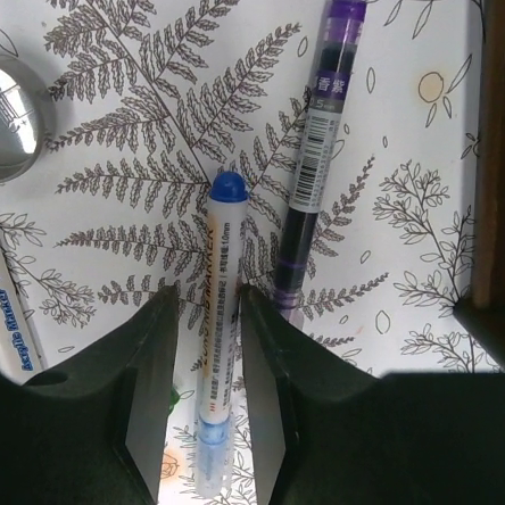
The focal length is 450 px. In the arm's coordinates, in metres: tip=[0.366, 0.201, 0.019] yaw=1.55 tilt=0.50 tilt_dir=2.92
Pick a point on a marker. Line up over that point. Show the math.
Marker: at (346, 13)
Spot straight below the gripper: (207, 294)
Error right in the picture: about 0.035 m
Error up in the picture: about 0.085 m
Picture right, in the arm's axes = (cos(yaw), sin(yaw)) = (cos(1.55), sin(1.55)) = (0.021, 1.000)
Picture up, in the arm's axes = (-sin(yaw), cos(yaw)) = (-1.000, 0.021)
Move = error right * picture right + error up * picture up = 0.035 * (0.021, 1.000) + 0.085 * (-1.000, 0.021) = (-0.084, 0.037) m
New position = tip + move = (0.366, 0.201) + (-0.084, 0.037) = (0.282, 0.238) m
Length of the move = sqrt((-0.084)^2 + 0.037^2) = 0.092 m
Lined up before the move (within 0.02 m)? 0.092 >= 0.02, so no
